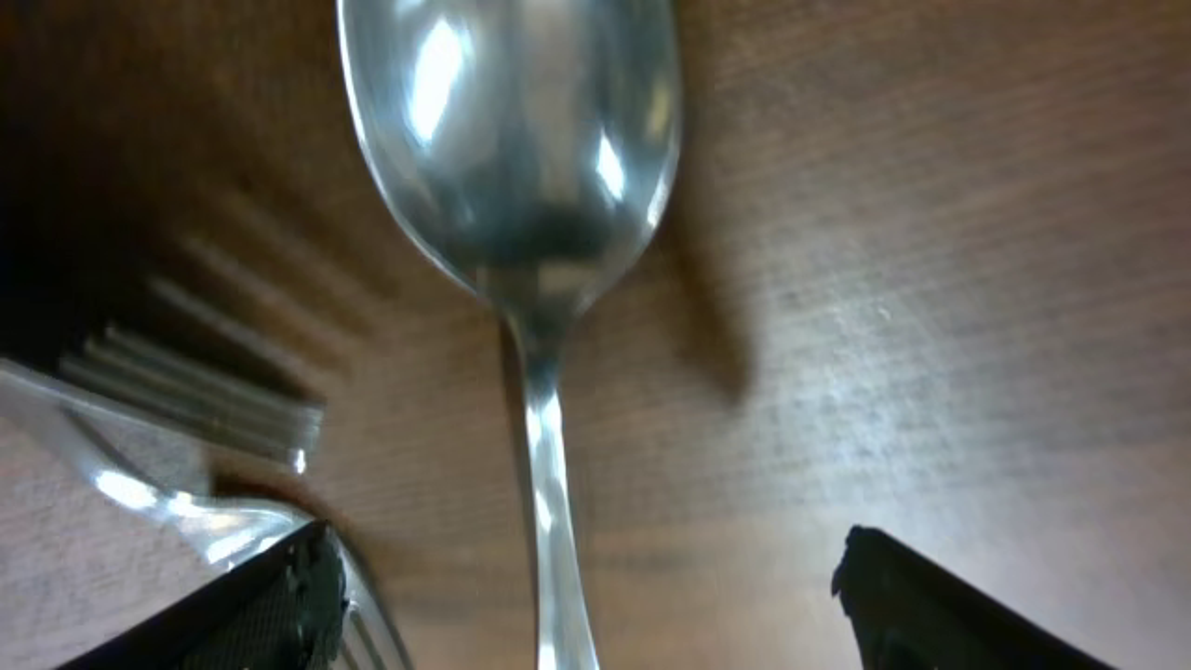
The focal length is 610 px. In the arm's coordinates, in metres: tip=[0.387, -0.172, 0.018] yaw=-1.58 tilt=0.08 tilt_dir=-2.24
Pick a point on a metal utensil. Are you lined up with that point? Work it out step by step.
Metal utensil: pixel (229, 527)
Where the gripper would land: (582, 458)
Gap right in the picture ≈ -0.071 m
Gap up in the picture ≈ -0.015 m
Picture right, in the arm's axes = (cos(yaw), sin(yaw)) = (cos(-1.58), sin(-1.58)) = (-0.009, -1.000)
Picture up, in the arm's axes = (-sin(yaw), cos(yaw)) = (1.000, -0.009)
Move = gap right × picture right + gap up × picture up = -0.071 × (-0.009, -1.000) + (-0.015) × (1.000, -0.009) = (-0.014, 0.071) m
Goal = tip + move = (0.387, -0.172) + (-0.014, 0.071) = (0.373, -0.101) m
Length of the move = √((-0.014)² + 0.071²) = 0.072 m
Lined up (within 0.02 m)? 0.072 ≥ 0.02, so no
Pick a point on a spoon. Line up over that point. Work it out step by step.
Spoon: pixel (514, 93)
Where the gripper would land: (582, 458)
Gap right in the picture ≈ -0.009 m
Gap up in the picture ≈ 0.066 m
Picture right, in the arm's axes = (cos(yaw), sin(yaw)) = (cos(-1.58), sin(-1.58)) = (-0.009, -1.000)
Picture up, in the arm's axes = (-sin(yaw), cos(yaw)) = (1.000, -0.009)
Move = gap right × picture right + gap up × picture up = -0.009 × (-0.009, -1.000) + 0.066 × (1.000, -0.009) = (0.066, 0.008) m
Goal = tip + move = (0.387, -0.172) + (0.066, 0.008) = (0.453, -0.164) m
Length of the move = √(0.066² + 0.008²) = 0.066 m
Lined up already (within 0.02 m)? 0.066 ≥ 0.02, so no
